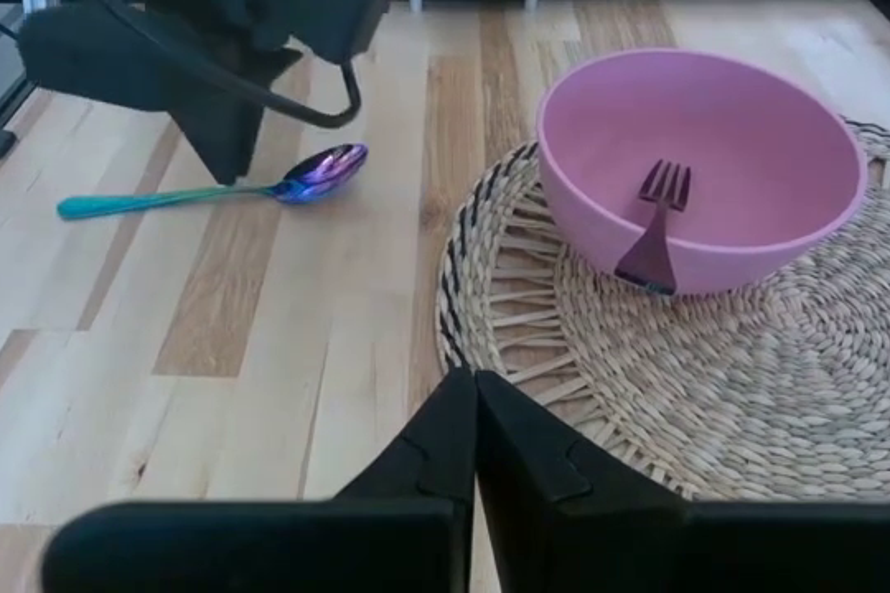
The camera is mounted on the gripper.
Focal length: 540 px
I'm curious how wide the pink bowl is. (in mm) 145 mm.
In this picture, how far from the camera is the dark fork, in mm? 237 mm.
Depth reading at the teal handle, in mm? 351 mm.
